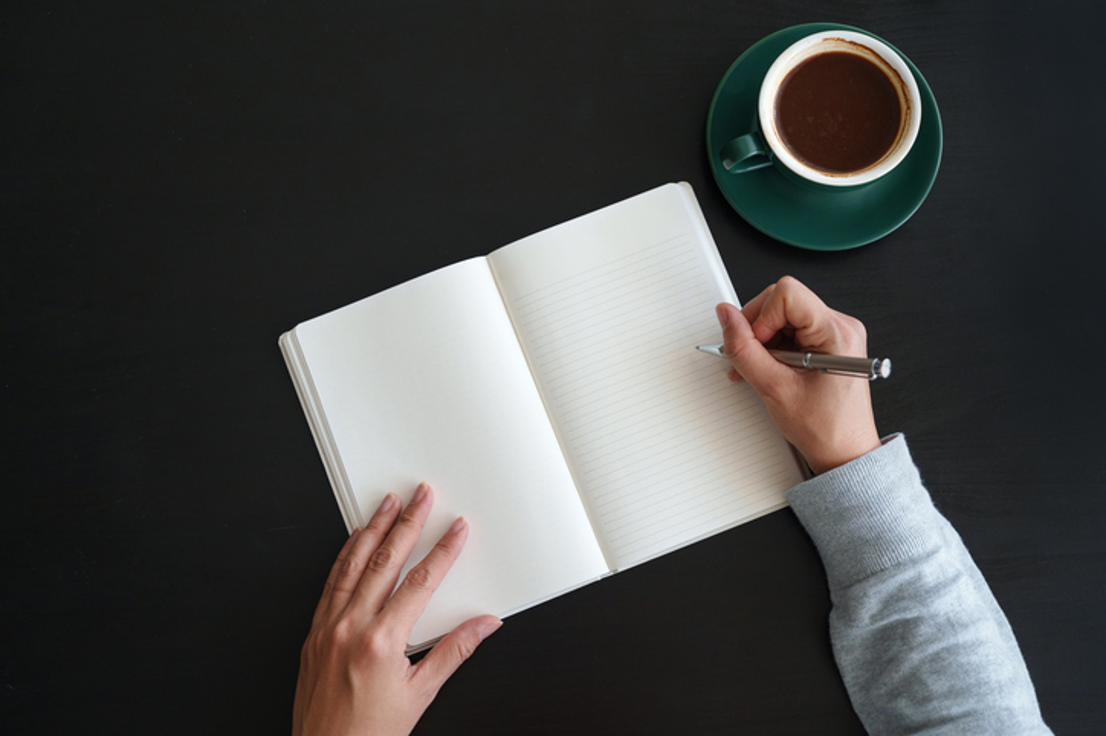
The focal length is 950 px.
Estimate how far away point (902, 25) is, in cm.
62.7
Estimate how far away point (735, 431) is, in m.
0.61
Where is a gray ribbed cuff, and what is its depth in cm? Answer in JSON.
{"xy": [868, 513], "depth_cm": 58.0}
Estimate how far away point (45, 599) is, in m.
0.63
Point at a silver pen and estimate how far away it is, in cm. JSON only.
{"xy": [824, 362], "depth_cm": 54.5}
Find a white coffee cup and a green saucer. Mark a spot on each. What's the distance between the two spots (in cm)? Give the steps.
White coffee cup: pixel (769, 122), depth: about 57.1 cm
Green saucer: pixel (799, 200), depth: about 60.4 cm
Offset in the image plane: about 4.9 cm
Depth offset = 60.4 - 57.1 = 3.3 cm
Total distance = sqrt(offset in the image plane^2 + depth offset^2) = sqrt(4.9^2 + 3.3^2) = 5.9 cm
